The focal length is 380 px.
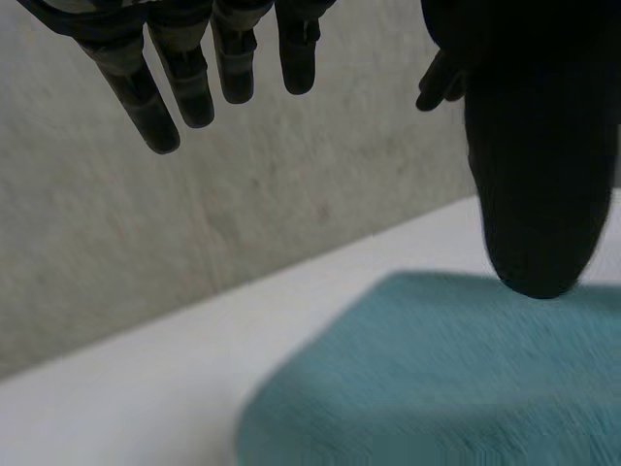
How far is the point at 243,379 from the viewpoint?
339 mm

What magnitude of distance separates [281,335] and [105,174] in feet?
1.030

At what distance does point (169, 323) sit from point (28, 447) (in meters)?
0.214

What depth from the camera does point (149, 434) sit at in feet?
0.958

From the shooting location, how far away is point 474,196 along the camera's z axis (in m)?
0.875

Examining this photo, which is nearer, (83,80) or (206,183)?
(83,80)

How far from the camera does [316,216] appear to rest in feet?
2.192

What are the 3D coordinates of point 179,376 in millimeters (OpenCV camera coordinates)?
(-128, 136, 368)

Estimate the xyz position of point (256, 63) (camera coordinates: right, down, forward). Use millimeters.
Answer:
(-85, -269, 590)

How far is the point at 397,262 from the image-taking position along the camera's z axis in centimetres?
56.0

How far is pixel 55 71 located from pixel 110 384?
1.227ft

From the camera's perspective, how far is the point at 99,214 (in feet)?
1.617

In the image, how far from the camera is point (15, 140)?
44.2cm

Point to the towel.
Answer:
(437, 387)

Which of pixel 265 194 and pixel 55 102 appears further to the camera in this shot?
pixel 265 194

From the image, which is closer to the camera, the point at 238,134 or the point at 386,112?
the point at 238,134

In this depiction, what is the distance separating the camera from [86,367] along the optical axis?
1.427ft

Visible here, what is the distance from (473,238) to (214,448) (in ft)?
1.583
